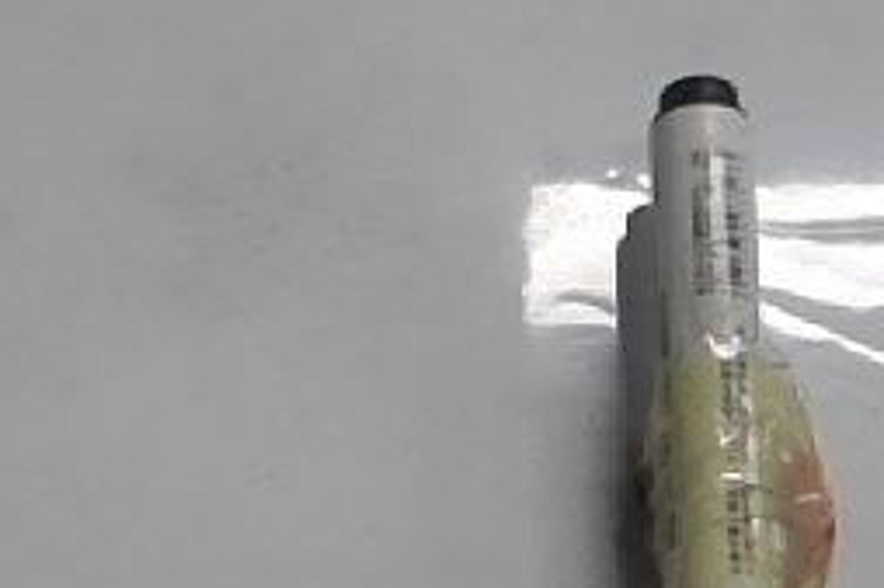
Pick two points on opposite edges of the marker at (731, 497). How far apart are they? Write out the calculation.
Physical size ≈ 2.8 cm
Endpoints: (649, 511), (824, 482)
Size in pixels = √((824 - 649)² + (511 - 482)²) = 177 px
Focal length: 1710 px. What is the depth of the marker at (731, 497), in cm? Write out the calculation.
Depth = focal length · physical size / size in pixels = 1710 · 2.8 / 177 = 27.1 cm
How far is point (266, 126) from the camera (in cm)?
30.1
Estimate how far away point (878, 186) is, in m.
0.299
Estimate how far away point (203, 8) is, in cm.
31.0
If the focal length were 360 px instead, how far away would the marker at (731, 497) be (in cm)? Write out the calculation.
Depth = focal length · physical size / size in pixels = 360 · 2.8 / 177 = 5.7 cm
